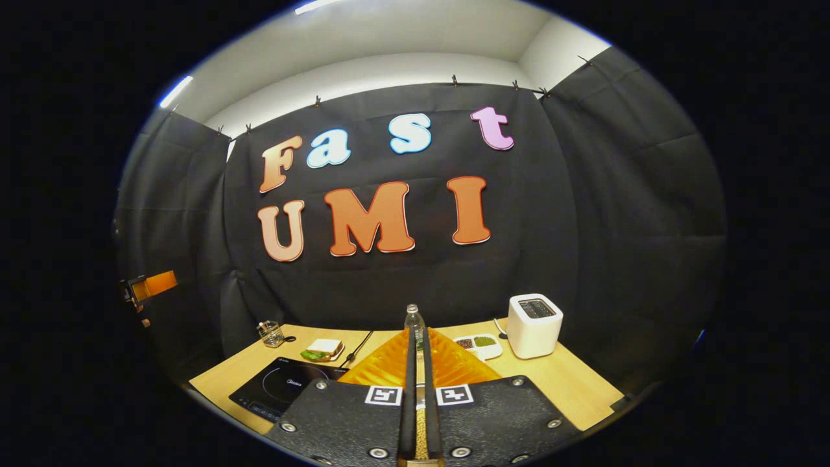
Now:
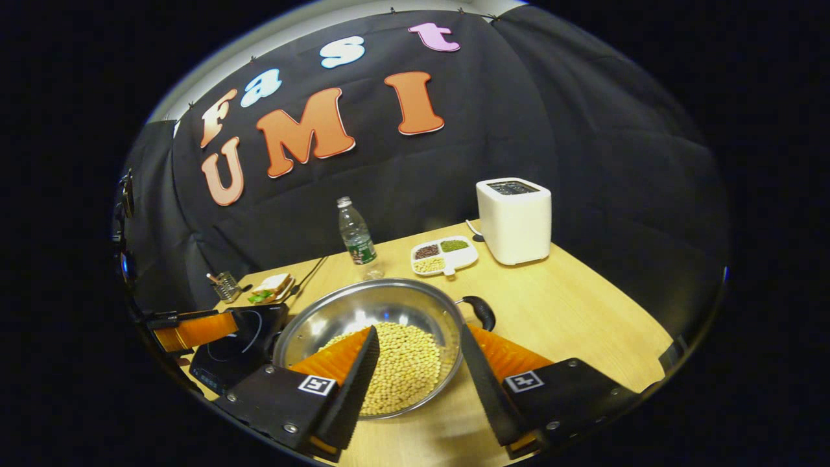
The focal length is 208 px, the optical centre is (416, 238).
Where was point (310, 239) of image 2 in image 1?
[356, 313]
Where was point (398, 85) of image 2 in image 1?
[458, 191]
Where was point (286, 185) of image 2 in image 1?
[344, 264]
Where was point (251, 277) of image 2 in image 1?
[293, 329]
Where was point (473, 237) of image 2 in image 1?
[499, 335]
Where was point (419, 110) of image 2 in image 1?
[472, 220]
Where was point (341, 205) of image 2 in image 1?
[410, 311]
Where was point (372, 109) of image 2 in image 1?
[433, 212]
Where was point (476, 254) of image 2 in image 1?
[501, 349]
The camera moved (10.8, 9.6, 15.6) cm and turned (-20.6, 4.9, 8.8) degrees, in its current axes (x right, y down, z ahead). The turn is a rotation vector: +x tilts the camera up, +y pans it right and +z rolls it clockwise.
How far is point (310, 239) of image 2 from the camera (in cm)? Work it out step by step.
Match in image 1: (356, 313)
Lens distortion: too large to triangulate
Depth: about 71.7 cm
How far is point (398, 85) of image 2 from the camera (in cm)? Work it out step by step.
Match in image 1: (458, 191)
Lens distortion: too large to triangulate
Depth: about 51.2 cm
